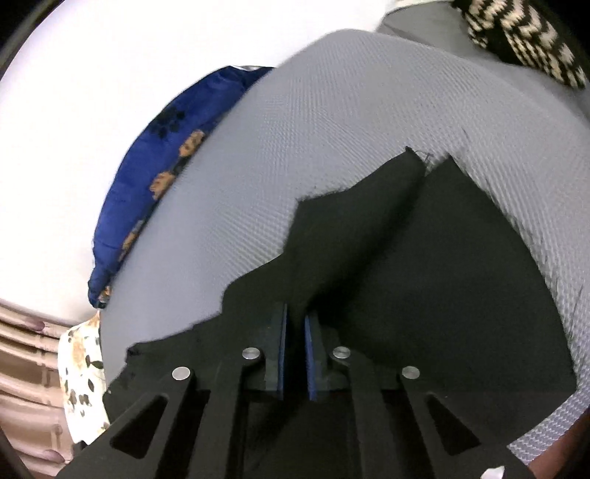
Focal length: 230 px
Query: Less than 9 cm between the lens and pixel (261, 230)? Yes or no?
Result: no
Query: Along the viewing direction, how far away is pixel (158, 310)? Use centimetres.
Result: 30.6
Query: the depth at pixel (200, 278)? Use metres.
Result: 0.258
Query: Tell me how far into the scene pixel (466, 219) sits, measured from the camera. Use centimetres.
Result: 11.6
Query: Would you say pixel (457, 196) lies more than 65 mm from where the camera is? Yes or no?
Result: yes
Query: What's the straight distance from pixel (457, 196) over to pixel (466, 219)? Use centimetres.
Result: 1.9
